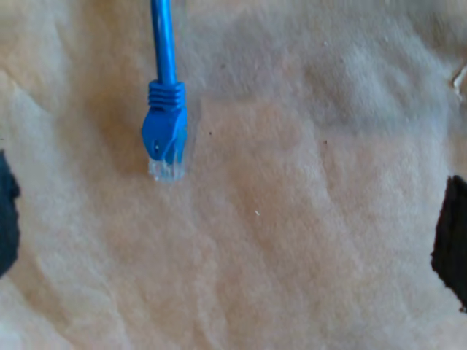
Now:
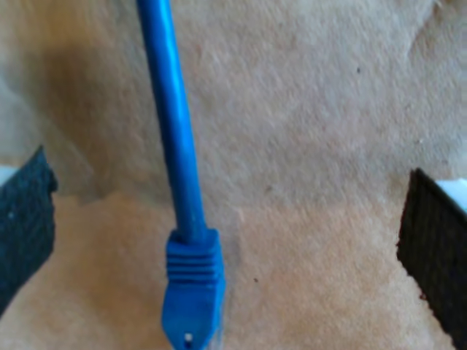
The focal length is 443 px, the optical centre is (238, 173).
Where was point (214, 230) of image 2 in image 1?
[182, 81]
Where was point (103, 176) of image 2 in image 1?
[116, 41]
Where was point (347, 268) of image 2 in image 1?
[272, 132]
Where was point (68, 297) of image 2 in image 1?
[85, 123]
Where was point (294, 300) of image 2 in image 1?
[235, 151]
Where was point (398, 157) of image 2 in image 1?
[310, 54]
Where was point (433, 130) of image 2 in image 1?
[334, 37]
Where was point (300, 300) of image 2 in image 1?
[239, 152]
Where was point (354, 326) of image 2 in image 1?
[275, 177]
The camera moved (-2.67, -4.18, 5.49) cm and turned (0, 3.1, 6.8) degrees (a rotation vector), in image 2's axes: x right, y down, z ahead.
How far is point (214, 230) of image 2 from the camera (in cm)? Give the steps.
Match in image 1: (182, 81)
Lens distortion: small
Corrected for the turn = (182, 81) rotated by (0, -3.1, -6.8) degrees = (147, 89)
Shift in y = 89 - 230 = -141 px
Pixels from centre = 89 - 173 = -84 px
Depth = (focal length * move down - pixels from centre * move ahead) / shift = (443 * (-4.18) - (-84) * 5.49) / (-141) = (-1851.74 - (-461.16)) / (-141) = -1390.58 / (-141) = 9.9 cm
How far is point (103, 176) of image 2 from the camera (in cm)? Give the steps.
Match in image 1: (116, 41)
Lens distortion: small
Corrected for the turn = (116, 41) rotated by (0, -3.1, -6.8) degrees = (75, 56)
Shift in y = 56 - 176 = -120 px
Pixels from centre = 56 - 173 = -117 px
Depth = (focal length * move down - pixels from centre * move ahead) / shift = (443 * (-4.18) - (-117) * 5.49) / (-120) = (-1851.74 - (-642.33)) / (-120) = -1209.41 / (-120) = 10.1 cm
